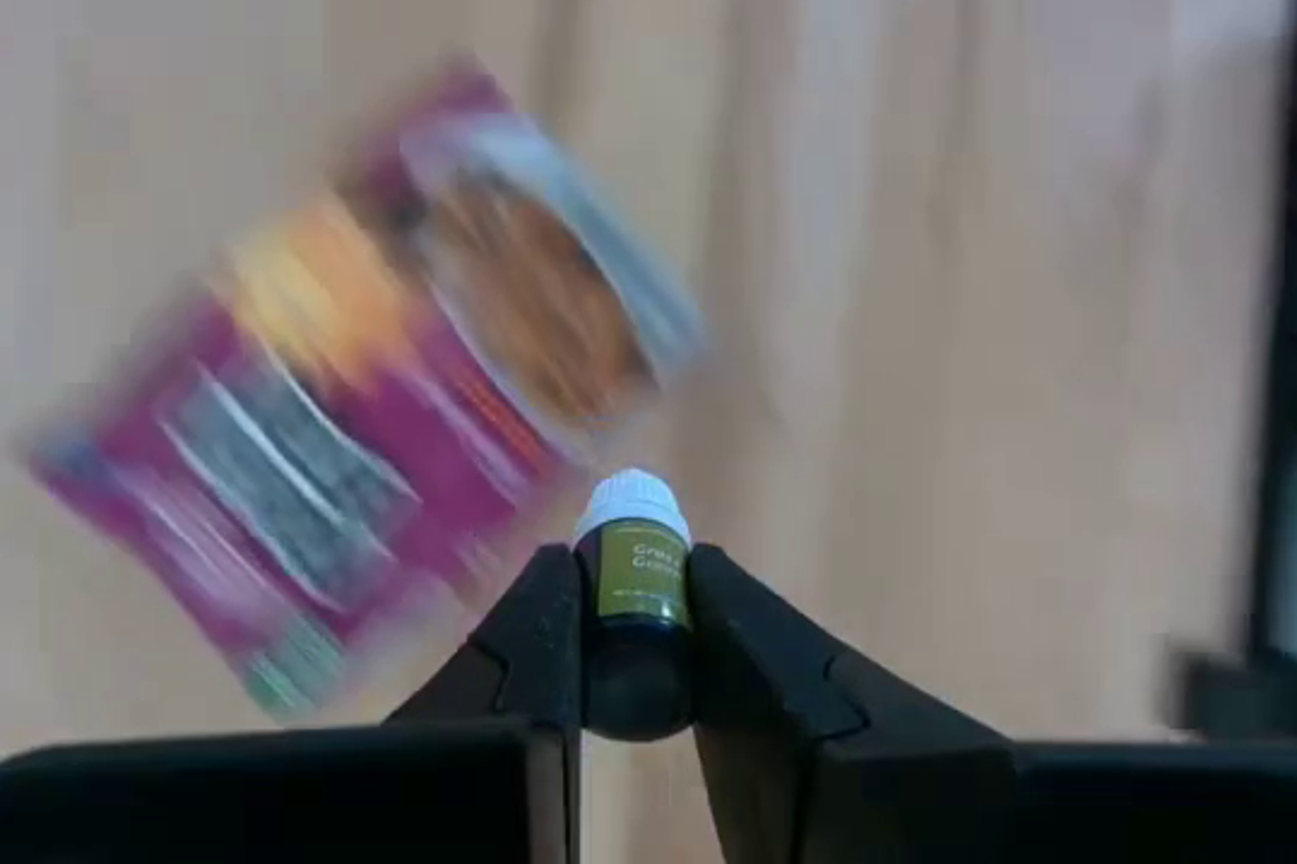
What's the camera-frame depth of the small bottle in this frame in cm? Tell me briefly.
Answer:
Close to 10.4 cm.
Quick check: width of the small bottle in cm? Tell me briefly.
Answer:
Somewhere near 1.1 cm.
